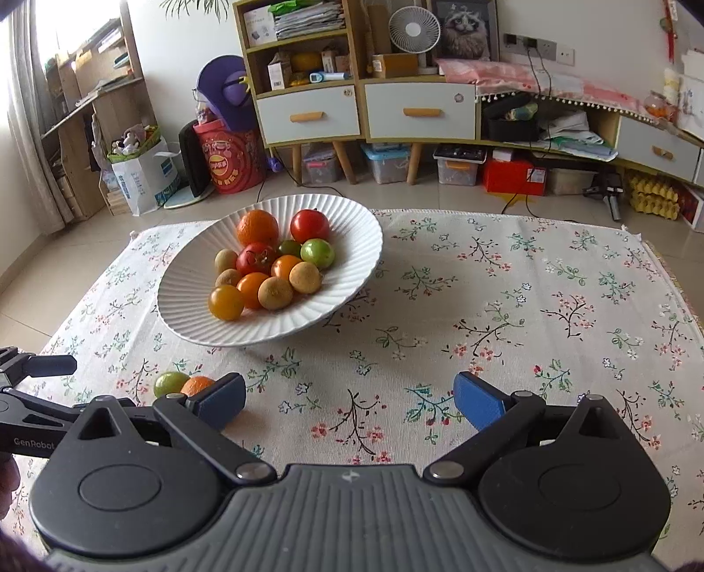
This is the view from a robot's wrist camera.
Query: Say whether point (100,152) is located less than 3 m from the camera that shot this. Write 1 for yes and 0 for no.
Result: 1
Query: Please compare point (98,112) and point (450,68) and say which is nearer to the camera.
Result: point (450,68)
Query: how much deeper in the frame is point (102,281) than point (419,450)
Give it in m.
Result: roughly 0.194 m
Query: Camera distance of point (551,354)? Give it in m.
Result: roughly 0.205 m
